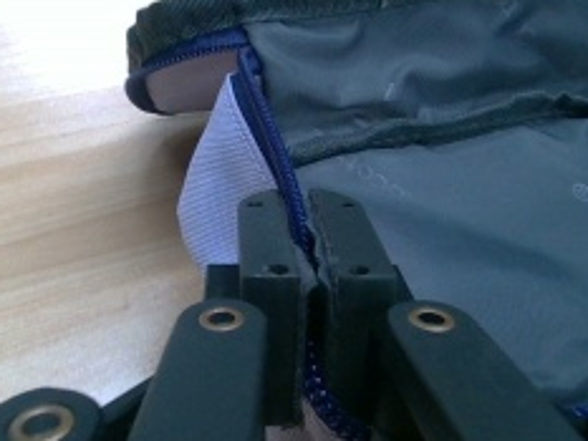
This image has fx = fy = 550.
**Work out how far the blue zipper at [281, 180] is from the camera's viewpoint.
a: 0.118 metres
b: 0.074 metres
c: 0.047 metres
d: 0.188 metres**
a

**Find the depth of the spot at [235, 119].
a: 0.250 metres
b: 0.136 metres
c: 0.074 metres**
b

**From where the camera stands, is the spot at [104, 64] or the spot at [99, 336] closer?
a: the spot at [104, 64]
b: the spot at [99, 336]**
b

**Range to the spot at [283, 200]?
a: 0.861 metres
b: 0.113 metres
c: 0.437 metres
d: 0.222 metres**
b

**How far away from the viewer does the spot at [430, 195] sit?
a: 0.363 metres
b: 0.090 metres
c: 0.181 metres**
c

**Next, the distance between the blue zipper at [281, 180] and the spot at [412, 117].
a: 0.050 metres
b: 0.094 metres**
b

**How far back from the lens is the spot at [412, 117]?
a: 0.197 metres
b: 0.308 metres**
a

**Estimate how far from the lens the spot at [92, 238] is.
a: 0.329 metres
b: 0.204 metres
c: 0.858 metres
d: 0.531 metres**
b

